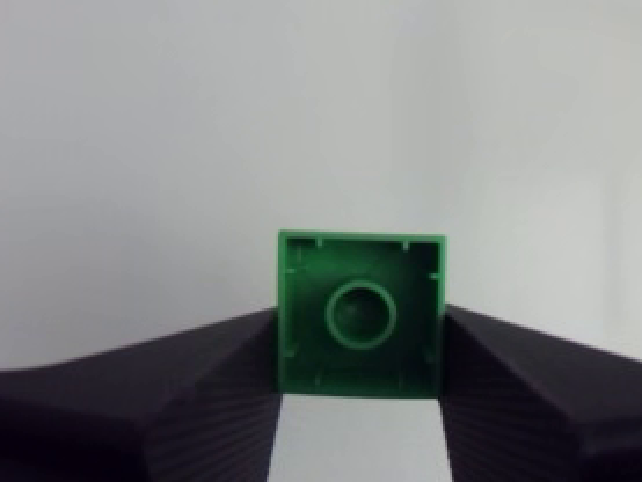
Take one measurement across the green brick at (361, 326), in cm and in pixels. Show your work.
True size ≈ 3.2 cm
Opposite edges: (361, 235), (361, 395)
Size in the image = 395 - 235 = 160 px
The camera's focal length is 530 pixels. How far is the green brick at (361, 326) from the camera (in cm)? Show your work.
Distance from the camera = focal length * true size / size in the image = 530 * 3.2 / 160 = 10.6 cm
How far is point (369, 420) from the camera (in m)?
0.189
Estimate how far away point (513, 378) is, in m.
0.060
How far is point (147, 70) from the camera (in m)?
0.226
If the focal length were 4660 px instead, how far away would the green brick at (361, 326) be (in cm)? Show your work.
Distance from the camera = focal length * true size / size in the image = 4660 * 3.2 / 160 = 93.2 cm
